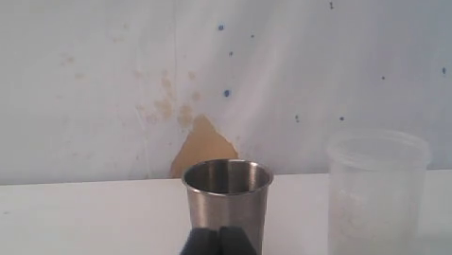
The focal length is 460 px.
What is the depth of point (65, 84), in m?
0.697
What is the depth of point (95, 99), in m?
0.705
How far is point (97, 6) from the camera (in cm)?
66.5
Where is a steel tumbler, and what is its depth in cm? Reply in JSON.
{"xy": [229, 197], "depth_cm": 40.1}
